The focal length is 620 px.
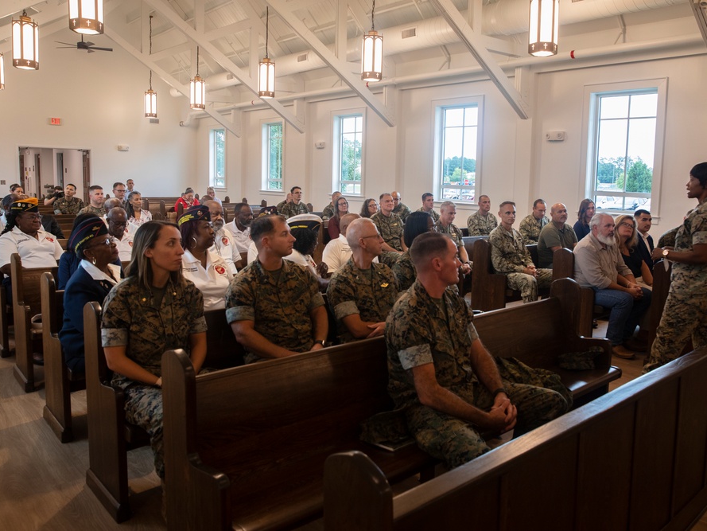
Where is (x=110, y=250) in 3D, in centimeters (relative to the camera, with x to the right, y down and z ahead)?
(-123, -8, 315)

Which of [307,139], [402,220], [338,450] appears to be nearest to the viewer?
[338,450]

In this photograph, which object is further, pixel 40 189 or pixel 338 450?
pixel 40 189

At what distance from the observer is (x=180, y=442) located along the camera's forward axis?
186cm

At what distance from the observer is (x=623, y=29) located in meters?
7.83

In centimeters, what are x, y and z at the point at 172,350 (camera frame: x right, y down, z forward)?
(-55, 26, 187)

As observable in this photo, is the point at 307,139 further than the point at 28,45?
Yes

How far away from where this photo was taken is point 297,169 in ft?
44.8

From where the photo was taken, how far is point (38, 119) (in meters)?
15.1

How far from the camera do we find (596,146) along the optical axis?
27.8 ft

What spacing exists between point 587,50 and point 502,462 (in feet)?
25.7

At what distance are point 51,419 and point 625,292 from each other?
13.7ft

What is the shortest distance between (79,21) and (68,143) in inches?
479

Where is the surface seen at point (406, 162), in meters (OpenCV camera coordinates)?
(0.97, -1.86, 11.12)

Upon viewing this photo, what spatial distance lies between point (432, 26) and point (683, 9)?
11.3 feet

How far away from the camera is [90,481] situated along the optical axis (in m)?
2.71

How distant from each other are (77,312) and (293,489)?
5.28 ft

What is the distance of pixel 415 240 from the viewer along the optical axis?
89.9 inches

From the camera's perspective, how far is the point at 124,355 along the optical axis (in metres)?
2.44

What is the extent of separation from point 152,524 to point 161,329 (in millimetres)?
765

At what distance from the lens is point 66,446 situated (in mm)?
3165

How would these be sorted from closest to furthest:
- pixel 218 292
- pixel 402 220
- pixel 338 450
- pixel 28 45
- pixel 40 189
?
pixel 338 450
pixel 218 292
pixel 28 45
pixel 402 220
pixel 40 189

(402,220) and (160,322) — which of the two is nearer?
(160,322)
